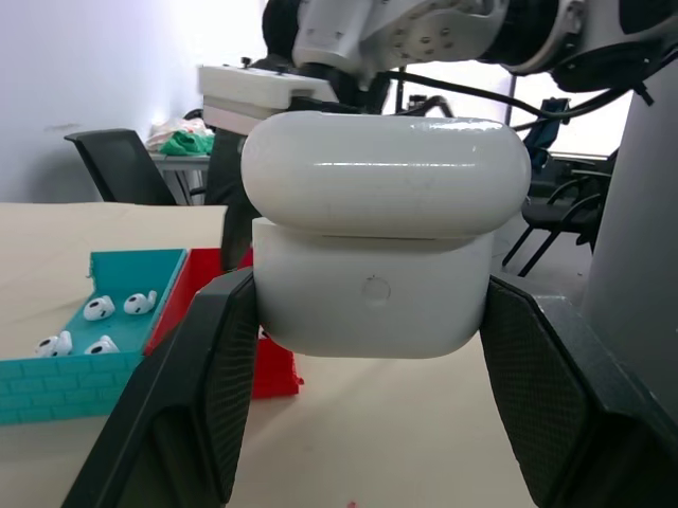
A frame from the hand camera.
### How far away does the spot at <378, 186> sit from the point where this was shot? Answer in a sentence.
The spot at <378, 186> is at a depth of 0.074 metres.

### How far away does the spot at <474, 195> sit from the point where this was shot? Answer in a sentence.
The spot at <474, 195> is at a depth of 0.074 metres.

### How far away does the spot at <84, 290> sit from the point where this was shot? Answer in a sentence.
The spot at <84, 290> is at a depth of 0.410 metres.

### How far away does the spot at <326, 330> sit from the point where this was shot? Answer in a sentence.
The spot at <326, 330> is at a depth of 0.089 metres.

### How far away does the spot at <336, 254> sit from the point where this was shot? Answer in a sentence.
The spot at <336, 254> is at a depth of 0.084 metres.

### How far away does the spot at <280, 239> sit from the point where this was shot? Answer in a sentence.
The spot at <280, 239> is at a depth of 0.085 metres.

